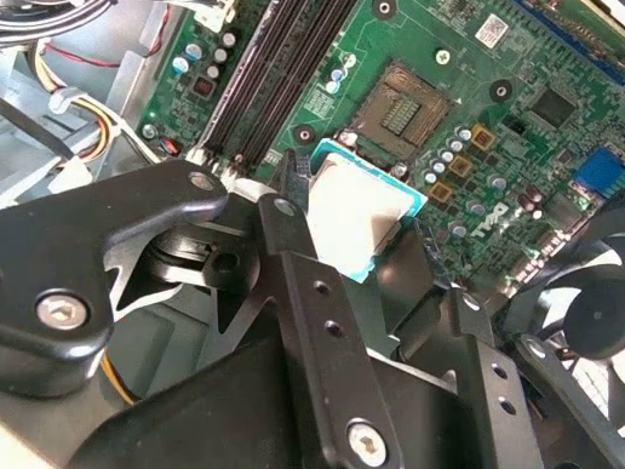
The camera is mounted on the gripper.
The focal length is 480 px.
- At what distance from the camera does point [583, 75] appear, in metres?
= 0.245
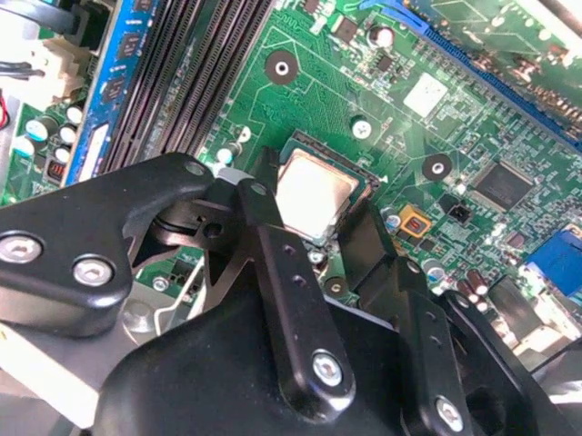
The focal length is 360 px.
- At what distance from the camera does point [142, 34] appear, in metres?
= 0.117
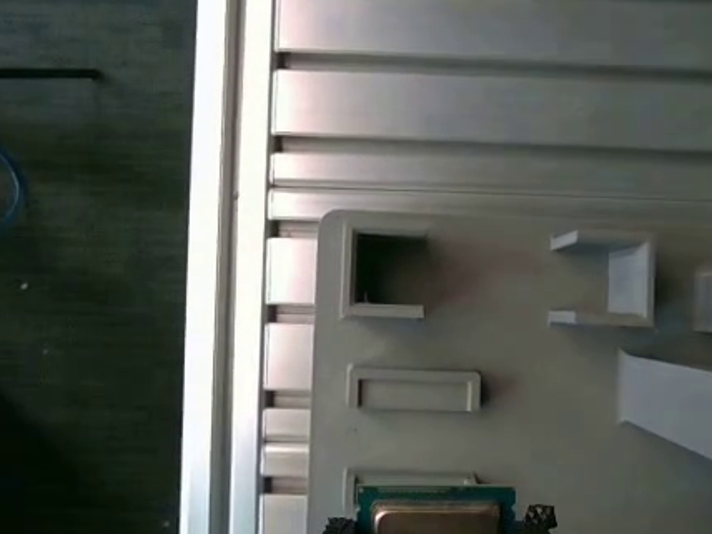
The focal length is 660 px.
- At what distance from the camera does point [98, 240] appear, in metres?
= 1.183
